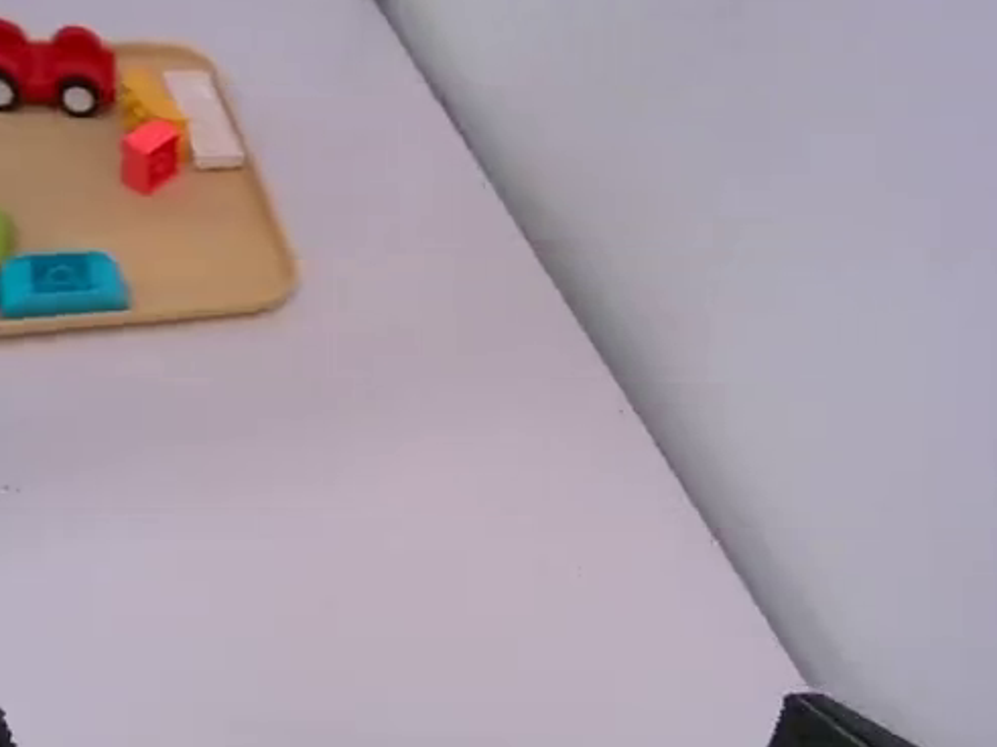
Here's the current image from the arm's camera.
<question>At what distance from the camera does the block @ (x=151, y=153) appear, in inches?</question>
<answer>It's about 19 inches away.</answer>
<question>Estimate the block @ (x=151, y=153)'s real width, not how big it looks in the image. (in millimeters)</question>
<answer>My estimate is 34 millimeters.</answer>
